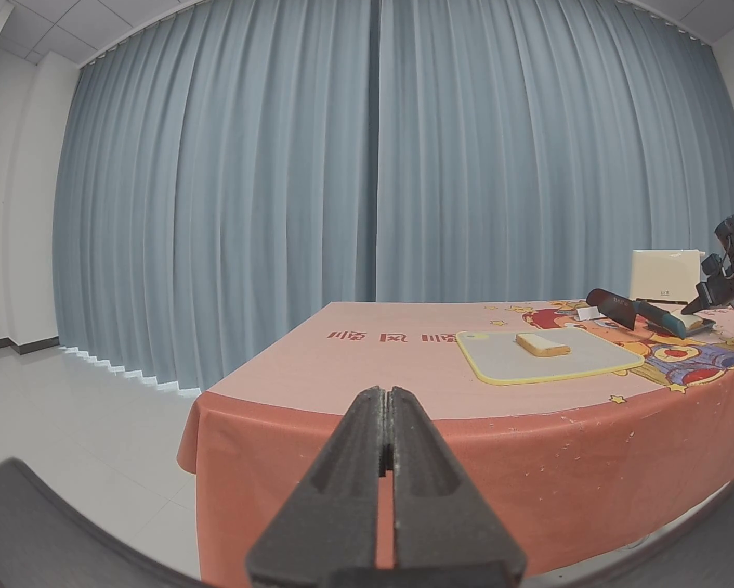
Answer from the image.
The camera depth at point (287, 432) is 0.23 m.
The camera depth at point (363, 33) is 1.07 m.
The camera depth at point (144, 290) is 1.49 m.
The camera depth at point (128, 269) is 1.50 m.
The camera depth at point (232, 356) is 1.50 m.
